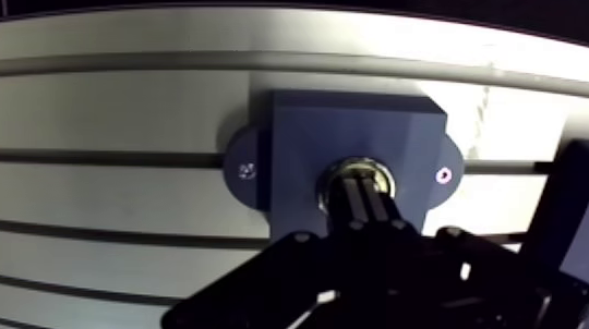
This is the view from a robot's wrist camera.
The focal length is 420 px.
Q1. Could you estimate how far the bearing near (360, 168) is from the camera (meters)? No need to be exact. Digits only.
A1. 0.18

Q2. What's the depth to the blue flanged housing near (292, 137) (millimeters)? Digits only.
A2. 171

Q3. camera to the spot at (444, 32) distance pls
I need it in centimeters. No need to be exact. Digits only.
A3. 18

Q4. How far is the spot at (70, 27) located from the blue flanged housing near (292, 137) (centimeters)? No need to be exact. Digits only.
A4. 12

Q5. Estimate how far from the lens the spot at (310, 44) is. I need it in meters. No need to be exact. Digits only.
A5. 0.18

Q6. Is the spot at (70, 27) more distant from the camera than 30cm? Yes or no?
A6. No.

